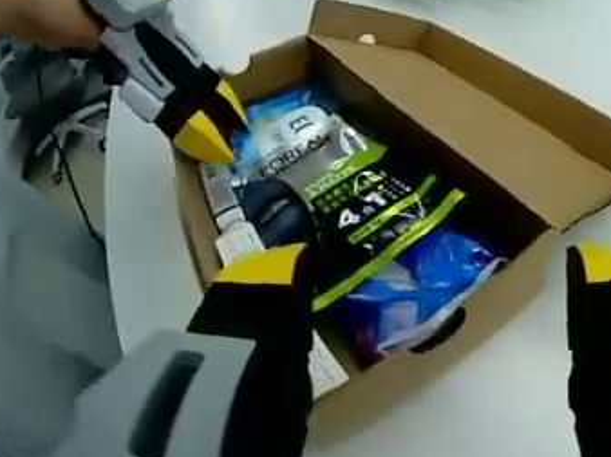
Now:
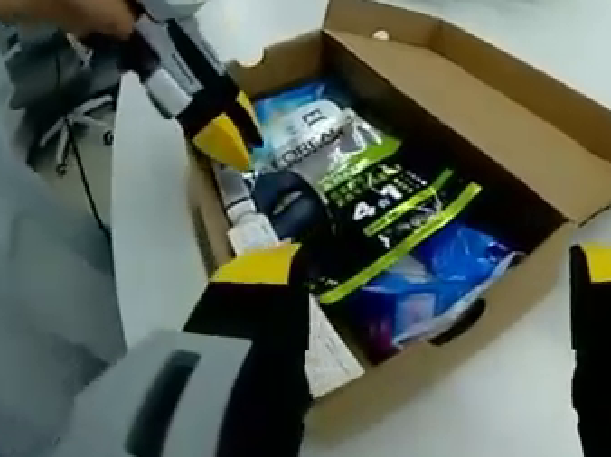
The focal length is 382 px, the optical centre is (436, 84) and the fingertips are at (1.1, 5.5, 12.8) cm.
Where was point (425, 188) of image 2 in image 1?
[409, 194]
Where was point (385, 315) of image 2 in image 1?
[370, 322]
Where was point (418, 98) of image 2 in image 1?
[401, 104]
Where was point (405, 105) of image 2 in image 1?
[389, 111]
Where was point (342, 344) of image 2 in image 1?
[327, 351]
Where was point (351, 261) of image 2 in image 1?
[336, 268]
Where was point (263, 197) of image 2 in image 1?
[250, 205]
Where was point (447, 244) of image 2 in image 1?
[431, 251]
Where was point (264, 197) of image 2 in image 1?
[252, 205]
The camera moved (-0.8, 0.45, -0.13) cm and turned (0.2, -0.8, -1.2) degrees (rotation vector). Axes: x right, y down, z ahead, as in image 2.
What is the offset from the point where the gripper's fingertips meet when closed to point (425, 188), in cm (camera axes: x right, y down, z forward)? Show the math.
In image 1: (409, 194)
Lens distortion: small
Without the rotation = (409, 194) rotated by (-0.2, 0.8, 1.2) degrees = (412, 195)
Parallax in x = 412 - 425 = -13 px
Pixels from centre = 412 - 436 = -24 px
Depth = (focal length * move right - pixels from centre * move ahead) / parallax = (382 * (-0.8) - (-24) * (-0.13)) / (-13) = (-305.6 - 3.12) / (-13) = -308.72 / (-13) = 23.7 cm
Right of the camera ~ -0.7 cm
Down from the camera ~ 6.7 cm
Offset = (right, down, depth) - fingertips = (-0.7, 6.7, 23.7) - (1.1, 5.5, 12.8) = (-1.8, 1.2, 10.9) cm
Between the fingers? no
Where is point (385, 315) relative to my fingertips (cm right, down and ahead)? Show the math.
In image 1: (370, 322)
Lens distortion: too large to triangulate
Depth by eye ~ 16.3 cm
Right of the camera ~ -2.5 cm
Down from the camera ~ 11.5 cm
Offset = (right, down, depth) - fingertips = (-2.5, 11.5, 16.3) - (1.1, 5.5, 12.8) = (-3.6, 6.0, 3.5) cm
Between the fingers? no
